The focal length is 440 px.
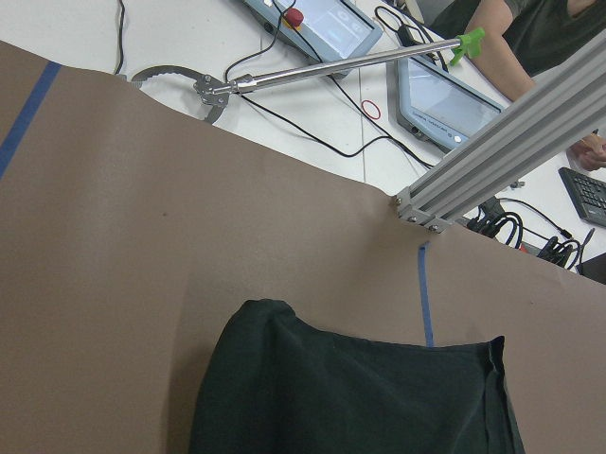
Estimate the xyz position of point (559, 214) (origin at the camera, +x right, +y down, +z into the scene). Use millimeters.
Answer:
(554, -33, 952)

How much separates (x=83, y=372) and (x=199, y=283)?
0.334ft

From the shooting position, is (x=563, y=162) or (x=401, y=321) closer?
(x=401, y=321)

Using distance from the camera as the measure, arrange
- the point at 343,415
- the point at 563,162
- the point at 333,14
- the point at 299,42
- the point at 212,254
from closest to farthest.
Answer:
the point at 343,415
the point at 212,254
the point at 299,42
the point at 333,14
the point at 563,162

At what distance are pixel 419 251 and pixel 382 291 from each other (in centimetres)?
8.6

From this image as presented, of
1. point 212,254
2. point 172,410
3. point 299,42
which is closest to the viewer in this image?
point 172,410

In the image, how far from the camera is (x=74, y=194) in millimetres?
331

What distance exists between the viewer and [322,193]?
0.463 m

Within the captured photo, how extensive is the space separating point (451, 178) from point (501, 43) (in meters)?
0.811

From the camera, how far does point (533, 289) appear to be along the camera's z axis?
1.885ft

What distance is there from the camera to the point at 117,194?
349mm

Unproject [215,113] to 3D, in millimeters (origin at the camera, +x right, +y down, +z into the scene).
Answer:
(-112, -147, 561)

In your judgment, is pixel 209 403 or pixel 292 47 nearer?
pixel 209 403

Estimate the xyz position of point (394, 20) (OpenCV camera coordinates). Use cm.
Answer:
(20.9, -48.2, 101.3)

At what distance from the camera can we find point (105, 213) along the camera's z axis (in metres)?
0.336

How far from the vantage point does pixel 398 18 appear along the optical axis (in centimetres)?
102.6

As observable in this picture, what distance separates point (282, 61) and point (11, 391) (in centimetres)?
60.9

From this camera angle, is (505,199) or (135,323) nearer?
(135,323)

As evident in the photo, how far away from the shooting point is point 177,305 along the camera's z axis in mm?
331

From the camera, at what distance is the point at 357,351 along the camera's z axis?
0.389 m

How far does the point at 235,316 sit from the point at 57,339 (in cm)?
12.3

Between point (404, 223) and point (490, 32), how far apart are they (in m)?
0.796

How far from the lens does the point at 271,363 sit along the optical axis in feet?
1.104
